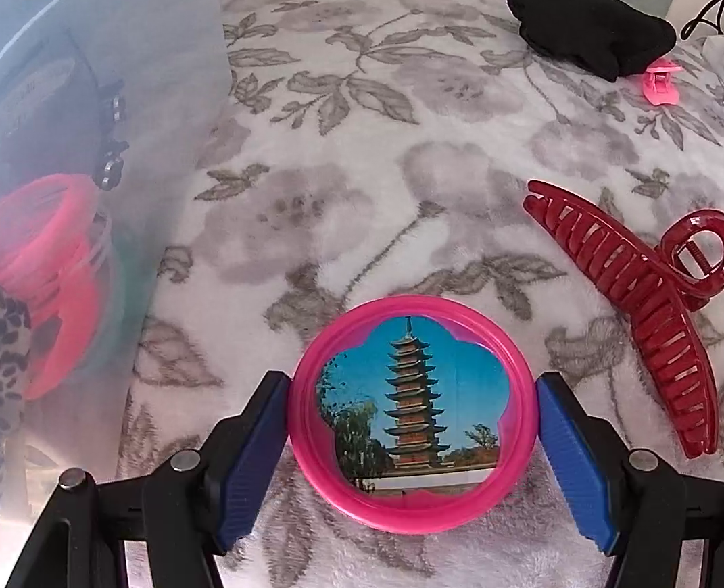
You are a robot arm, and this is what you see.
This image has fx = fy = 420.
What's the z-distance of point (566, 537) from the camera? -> 4.3 inches
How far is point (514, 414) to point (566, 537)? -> 2.1 inches
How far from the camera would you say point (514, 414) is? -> 4.2 inches
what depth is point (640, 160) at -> 7.2 inches
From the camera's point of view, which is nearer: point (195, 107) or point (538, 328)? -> Point (538, 328)
